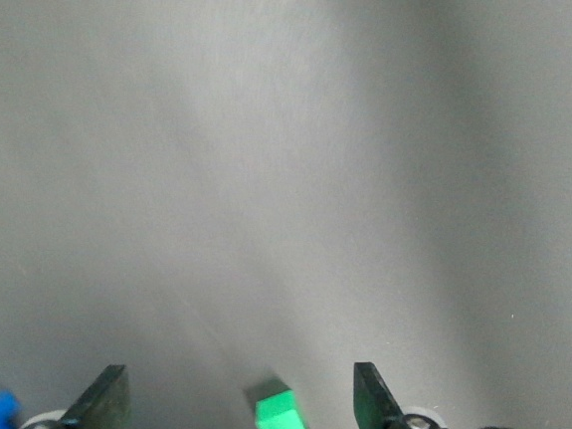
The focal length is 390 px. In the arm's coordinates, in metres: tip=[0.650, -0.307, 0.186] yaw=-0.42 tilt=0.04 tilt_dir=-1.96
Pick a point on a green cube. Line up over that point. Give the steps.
Green cube: at (278, 417)
Spot straight below the gripper: (255, 284)
Error right in the picture: about 0.017 m
Error up in the picture: about -0.110 m
Picture right, in the arm's axes = (cos(yaw), sin(yaw)) = (cos(-0.42), sin(-0.42)) = (0.913, -0.408)
Picture up, in the arm's axes = (-sin(yaw), cos(yaw)) = (0.408, 0.913)
Move = error right * picture right + error up * picture up = 0.017 * (0.913, -0.408) + (-0.110) * (0.408, 0.913) = (-0.029, -0.107) m
Target = tip + move = (0.650, -0.307) + (-0.029, -0.107) = (0.621, -0.414) m
Distance to move = sqrt((-0.029)^2 + (-0.107)^2) = 0.111 m
Lined up already (within 0.02 m)? 0.111 >= 0.02, so no
